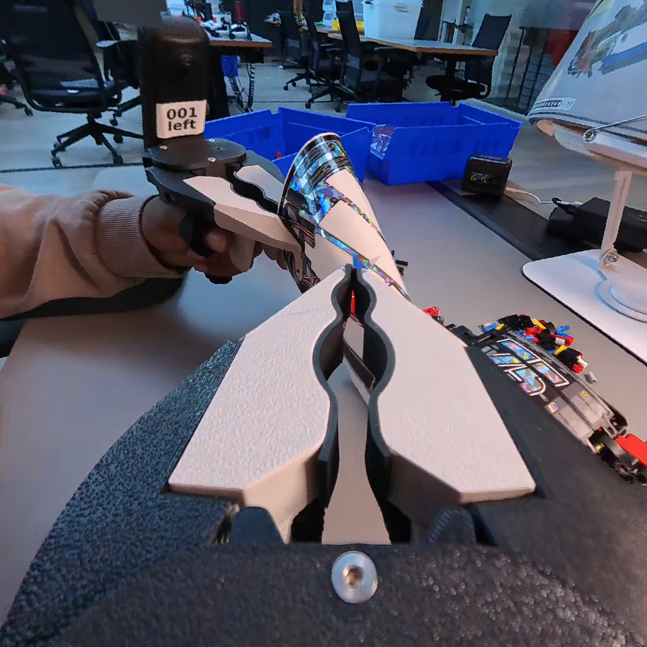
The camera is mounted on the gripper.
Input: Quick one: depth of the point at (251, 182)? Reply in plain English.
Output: Maybe 28.3cm.
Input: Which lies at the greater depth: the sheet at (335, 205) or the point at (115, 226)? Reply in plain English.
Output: Looks like the point at (115, 226).
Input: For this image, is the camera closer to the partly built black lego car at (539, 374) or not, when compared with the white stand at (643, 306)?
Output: Yes.
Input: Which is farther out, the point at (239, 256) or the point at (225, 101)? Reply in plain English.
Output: It would be the point at (225, 101).
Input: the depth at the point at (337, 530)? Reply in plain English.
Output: About 24.1cm from the camera.
